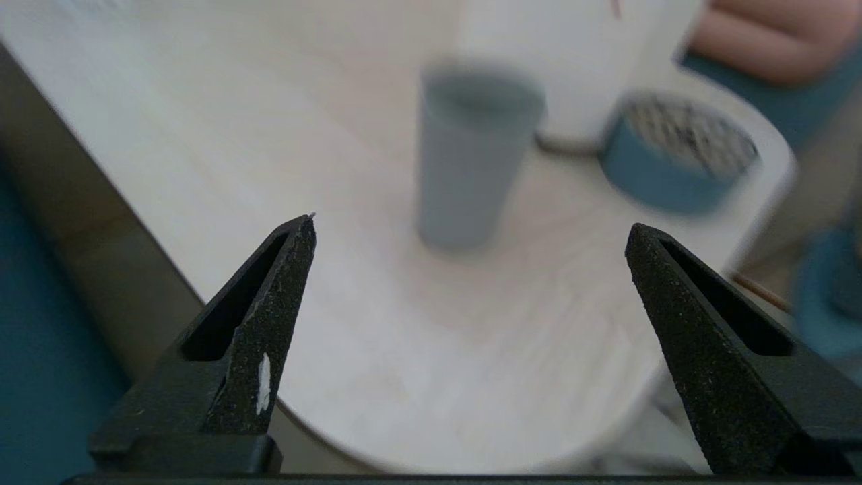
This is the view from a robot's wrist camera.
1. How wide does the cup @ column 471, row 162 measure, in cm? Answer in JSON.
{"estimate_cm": 6.5}
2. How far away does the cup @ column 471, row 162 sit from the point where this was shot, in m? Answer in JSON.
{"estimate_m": 0.255}
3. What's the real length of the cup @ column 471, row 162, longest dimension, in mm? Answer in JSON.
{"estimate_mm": 122}
